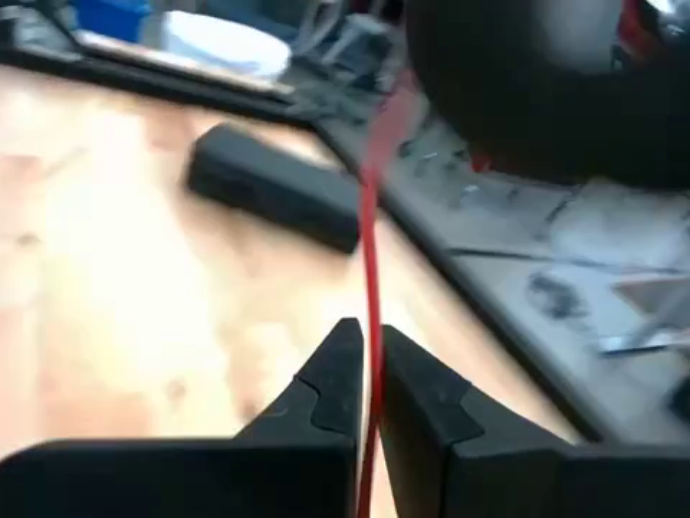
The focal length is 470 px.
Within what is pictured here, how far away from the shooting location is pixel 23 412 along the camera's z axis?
18.5cm

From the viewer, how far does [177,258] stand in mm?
303

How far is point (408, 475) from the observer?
0.08 m

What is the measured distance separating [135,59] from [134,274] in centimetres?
35.1

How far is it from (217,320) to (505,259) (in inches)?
99.09

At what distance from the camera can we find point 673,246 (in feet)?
13.04

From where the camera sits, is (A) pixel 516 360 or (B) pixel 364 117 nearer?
(A) pixel 516 360

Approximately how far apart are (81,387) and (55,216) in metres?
0.14

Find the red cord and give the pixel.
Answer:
(368,216)

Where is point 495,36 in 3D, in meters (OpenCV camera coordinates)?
(0.022, -0.032, 0.068)

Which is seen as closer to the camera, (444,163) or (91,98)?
(91,98)

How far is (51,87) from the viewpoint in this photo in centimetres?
42.6

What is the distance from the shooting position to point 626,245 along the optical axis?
3.63m

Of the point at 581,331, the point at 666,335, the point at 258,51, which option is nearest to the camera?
the point at 258,51

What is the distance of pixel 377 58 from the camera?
3.50m

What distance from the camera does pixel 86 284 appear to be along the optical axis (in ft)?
0.83

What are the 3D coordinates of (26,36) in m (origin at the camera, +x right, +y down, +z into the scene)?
(-0.306, -0.213, 0.430)

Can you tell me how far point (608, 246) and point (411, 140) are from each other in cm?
162.6
